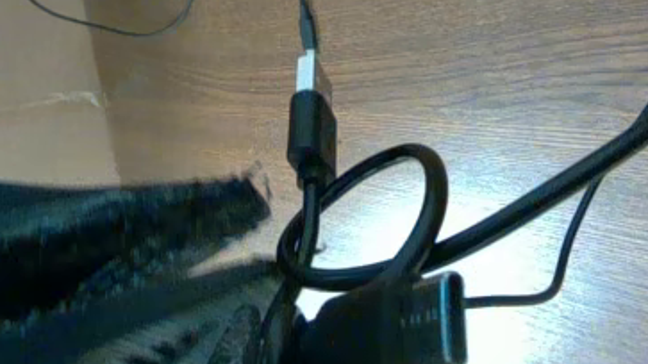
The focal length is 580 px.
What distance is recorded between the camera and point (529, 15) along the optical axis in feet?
0.968

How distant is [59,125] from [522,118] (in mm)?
679

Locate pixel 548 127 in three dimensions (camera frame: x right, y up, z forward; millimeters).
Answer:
(117, 29, 306)

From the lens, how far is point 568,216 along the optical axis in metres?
0.315

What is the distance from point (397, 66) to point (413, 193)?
0.086 meters

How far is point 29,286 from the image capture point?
108 mm

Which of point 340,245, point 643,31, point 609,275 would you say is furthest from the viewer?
point 340,245

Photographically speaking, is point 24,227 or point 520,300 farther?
point 520,300

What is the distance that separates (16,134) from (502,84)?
677 millimetres

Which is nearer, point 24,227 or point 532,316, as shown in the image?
point 24,227

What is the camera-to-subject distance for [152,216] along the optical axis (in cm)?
10.8

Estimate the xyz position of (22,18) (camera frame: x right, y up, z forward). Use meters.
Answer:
(-0.406, 0.220, 0.744)

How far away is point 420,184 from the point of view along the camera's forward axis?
39.1cm

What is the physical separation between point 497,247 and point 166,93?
1.435 ft

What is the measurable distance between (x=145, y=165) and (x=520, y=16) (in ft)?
1.915

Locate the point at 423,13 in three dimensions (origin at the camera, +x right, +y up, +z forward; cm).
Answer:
(6.0, 10.2, 34.5)

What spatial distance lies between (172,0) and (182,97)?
4.13 inches

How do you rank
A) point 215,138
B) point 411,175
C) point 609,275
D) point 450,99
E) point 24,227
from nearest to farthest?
point 24,227 < point 609,275 < point 450,99 < point 411,175 < point 215,138

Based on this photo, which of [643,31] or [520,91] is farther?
[520,91]

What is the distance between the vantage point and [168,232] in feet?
0.363

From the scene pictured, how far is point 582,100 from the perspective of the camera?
28.8cm

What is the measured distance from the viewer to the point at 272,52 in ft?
1.561

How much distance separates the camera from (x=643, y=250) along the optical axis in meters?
0.290
